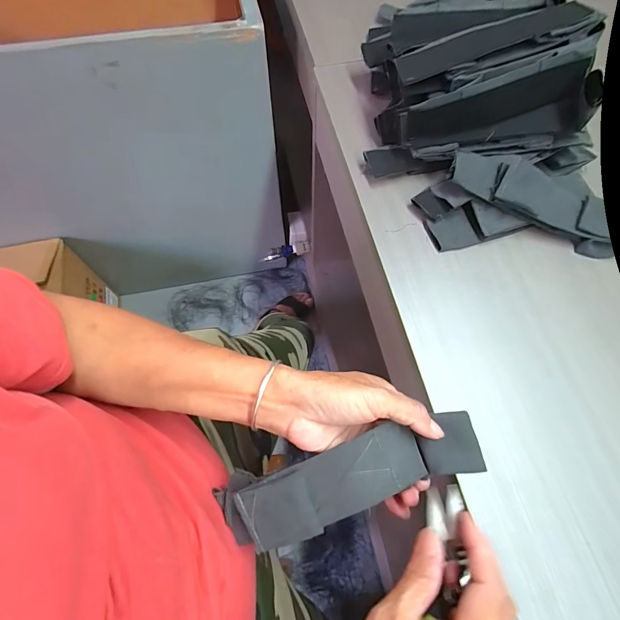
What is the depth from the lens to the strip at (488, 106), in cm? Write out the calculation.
Opposite edges: (406, 131), (592, 65)
Real size parallel to the image plane ≈ 21.1 cm
Size in the image = √((592 - 406)² + (131 - 65)²) = 197 px
Focal length ≈ 360 px
Distance = focal length · real size / size in the image = 360 · 21.1 / 197 = 38.6 cm
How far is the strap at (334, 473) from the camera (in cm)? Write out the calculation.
Opposite edges: (227, 522), (477, 437)
Real size parallel to the image plane ≈ 19.4 cm
Size in the image = √((477 - 227)² + (522 - 437)²) = 264 px
Distance = focal length · real size / size in the image = 360 · 19.4 / 264 = 26.5 cm
